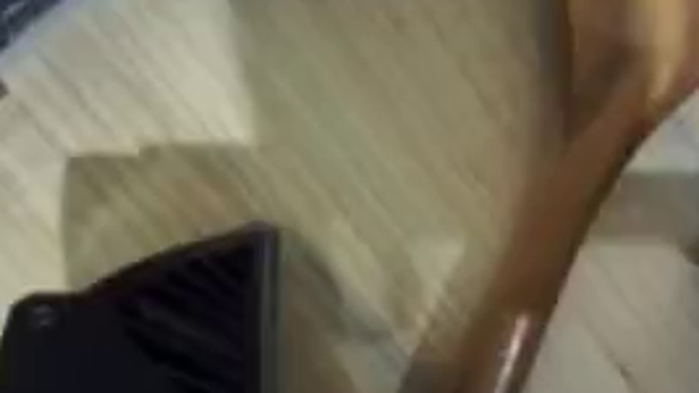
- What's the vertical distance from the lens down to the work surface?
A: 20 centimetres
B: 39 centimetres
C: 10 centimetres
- A
